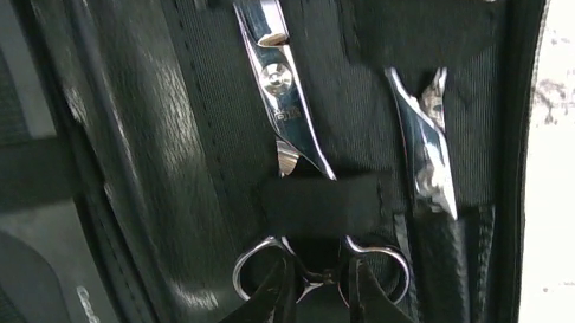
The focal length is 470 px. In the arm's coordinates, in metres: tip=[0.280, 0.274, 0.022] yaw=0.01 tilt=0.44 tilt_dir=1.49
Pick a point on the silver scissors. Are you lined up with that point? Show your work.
Silver scissors: at (260, 18)
Going straight down, the gripper lands at: (324, 270)
Error right in the image: about -0.013 m
Error up in the image: about 0.075 m
Image right, in the arm's axes = (cos(yaw), sin(yaw)) = (cos(0.01), sin(0.01)) = (1.000, 0.010)
Image up, in the arm's axes = (-sin(yaw), cos(yaw)) = (-0.010, 1.000)
Move = error right * image right + error up * image up = -0.013 * (1.000, 0.010) + 0.075 * (-0.010, 1.000) = (-0.014, 0.075) m
Target = tip + move = (0.280, 0.274) + (-0.014, 0.075) = (0.266, 0.349) m
Distance to move = sqrt((-0.014)^2 + 0.075^2) = 0.076 m
Lined up (within 0.02 m)? 0.076 >= 0.02, so no
